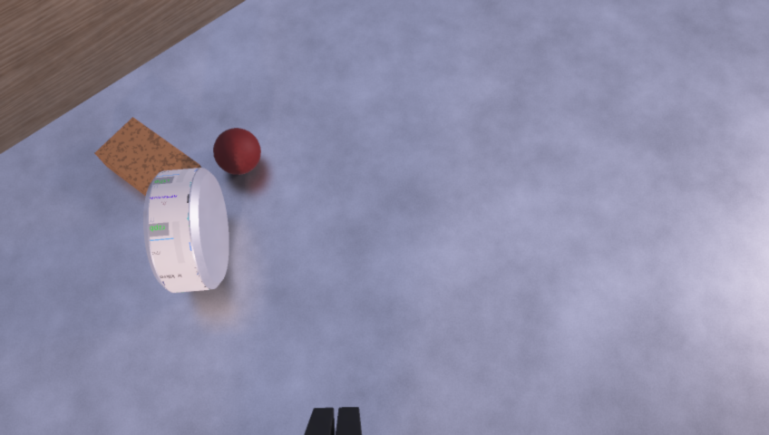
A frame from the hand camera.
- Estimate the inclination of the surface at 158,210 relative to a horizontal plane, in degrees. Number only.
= 6
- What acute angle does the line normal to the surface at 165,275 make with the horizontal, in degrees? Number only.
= 24
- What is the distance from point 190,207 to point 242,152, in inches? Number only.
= 4
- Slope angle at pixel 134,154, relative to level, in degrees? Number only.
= 0
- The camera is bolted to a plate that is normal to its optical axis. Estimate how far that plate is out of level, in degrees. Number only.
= 24
